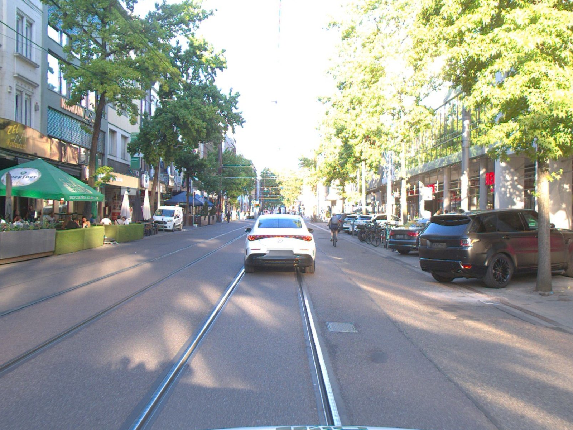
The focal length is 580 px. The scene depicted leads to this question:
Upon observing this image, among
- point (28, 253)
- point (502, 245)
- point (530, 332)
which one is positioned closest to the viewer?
point (530, 332)

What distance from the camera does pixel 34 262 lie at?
59.8 feet

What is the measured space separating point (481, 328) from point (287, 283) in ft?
17.0

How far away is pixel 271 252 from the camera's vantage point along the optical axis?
13.9 metres

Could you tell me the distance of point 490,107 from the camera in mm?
12997

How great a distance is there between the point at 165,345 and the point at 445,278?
957 cm

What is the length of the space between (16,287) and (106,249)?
40.5 ft

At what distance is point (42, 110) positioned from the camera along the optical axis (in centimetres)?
3198

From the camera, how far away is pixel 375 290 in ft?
39.2

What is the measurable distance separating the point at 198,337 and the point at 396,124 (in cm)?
2070

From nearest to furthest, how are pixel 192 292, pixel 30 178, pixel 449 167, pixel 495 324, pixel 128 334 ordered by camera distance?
1. pixel 128 334
2. pixel 495 324
3. pixel 192 292
4. pixel 30 178
5. pixel 449 167

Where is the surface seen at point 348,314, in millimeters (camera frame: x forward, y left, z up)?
(8989, -959, -1479)

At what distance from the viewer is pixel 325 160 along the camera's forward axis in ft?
183

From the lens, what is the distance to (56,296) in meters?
10.5

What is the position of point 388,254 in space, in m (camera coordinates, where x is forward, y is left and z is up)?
(24.24, -4.25, -1.59)

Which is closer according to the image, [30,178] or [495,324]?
[495,324]

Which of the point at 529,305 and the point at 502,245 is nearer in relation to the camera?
the point at 529,305

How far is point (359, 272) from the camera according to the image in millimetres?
15561

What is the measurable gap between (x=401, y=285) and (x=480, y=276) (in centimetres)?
199

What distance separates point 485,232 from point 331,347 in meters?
7.54

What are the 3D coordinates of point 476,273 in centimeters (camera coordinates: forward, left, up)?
(1308, -431, -126)

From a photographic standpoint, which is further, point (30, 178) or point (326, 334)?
point (30, 178)

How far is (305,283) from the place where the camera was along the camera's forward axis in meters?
13.3
